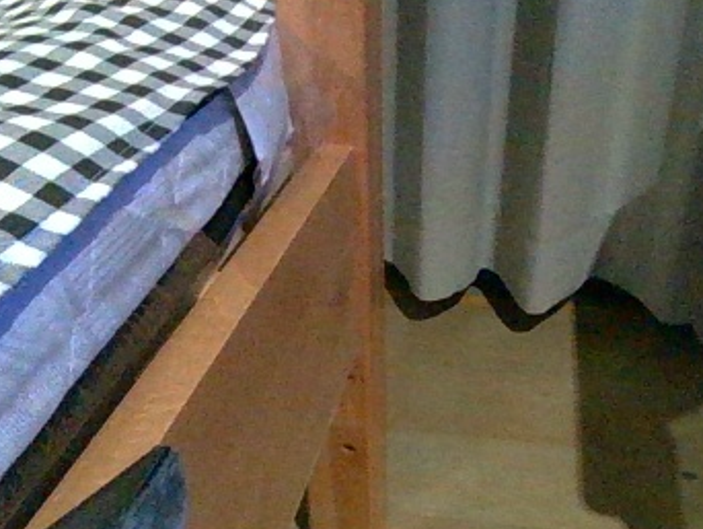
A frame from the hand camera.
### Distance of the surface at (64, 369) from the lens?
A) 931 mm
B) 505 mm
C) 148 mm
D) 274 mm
D)

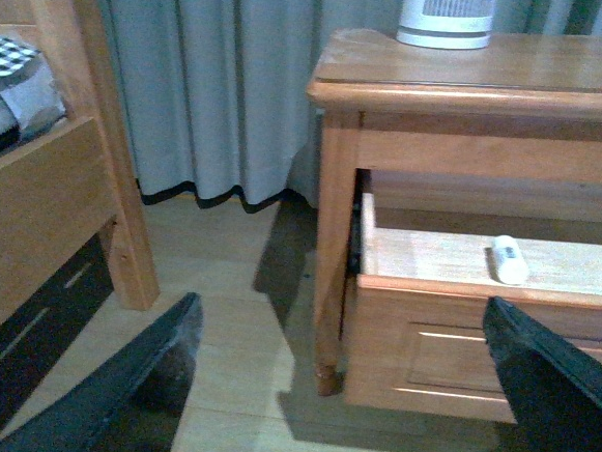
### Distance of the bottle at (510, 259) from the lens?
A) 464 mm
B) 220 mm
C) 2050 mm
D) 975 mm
A)

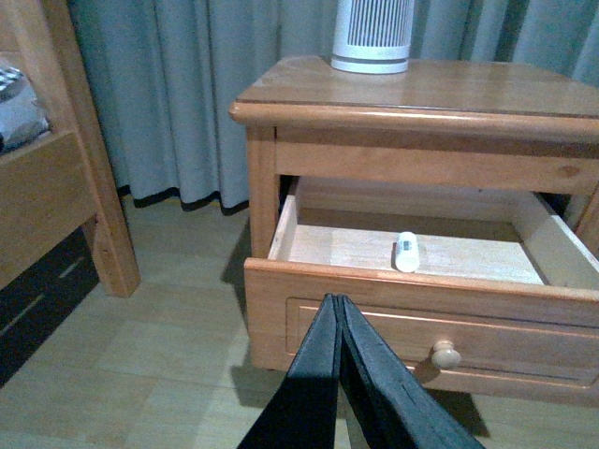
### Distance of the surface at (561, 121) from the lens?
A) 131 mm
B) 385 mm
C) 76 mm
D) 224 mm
B)

